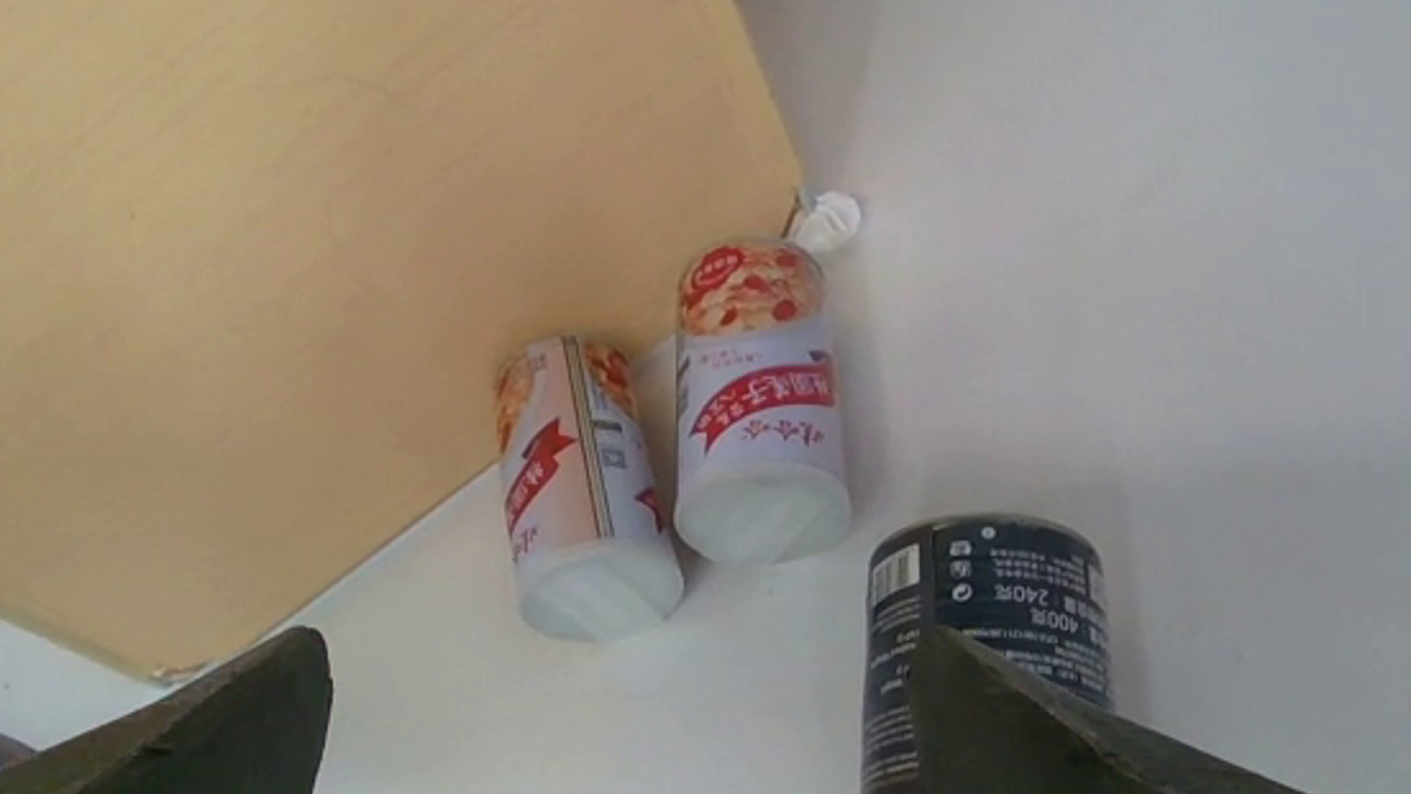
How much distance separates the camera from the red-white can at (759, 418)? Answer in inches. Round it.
14 inches or so.
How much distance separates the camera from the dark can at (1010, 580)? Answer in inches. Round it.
11 inches or so.
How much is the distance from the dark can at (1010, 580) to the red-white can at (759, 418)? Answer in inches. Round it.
They're about 4 inches apart.
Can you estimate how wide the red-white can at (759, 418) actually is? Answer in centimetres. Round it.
Close to 6 centimetres.
